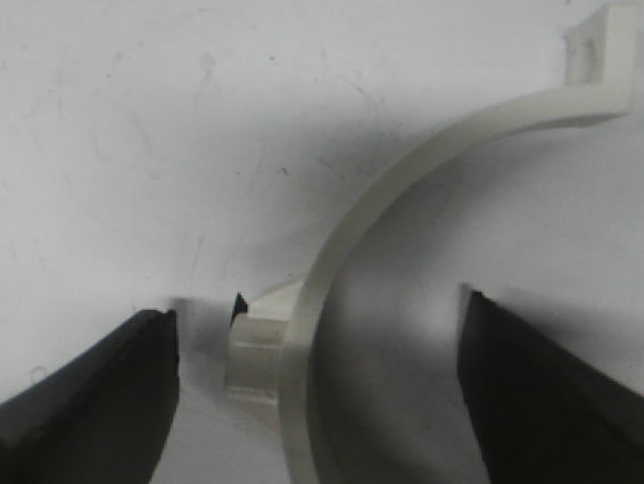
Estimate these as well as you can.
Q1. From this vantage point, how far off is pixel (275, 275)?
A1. 13.1 centimeters

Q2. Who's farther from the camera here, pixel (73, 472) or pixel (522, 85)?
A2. Pixel (522, 85)

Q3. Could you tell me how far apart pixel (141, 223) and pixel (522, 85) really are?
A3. 9.3 centimeters

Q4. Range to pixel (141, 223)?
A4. 13.2 centimeters

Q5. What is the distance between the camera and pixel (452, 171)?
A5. 12.6 centimeters

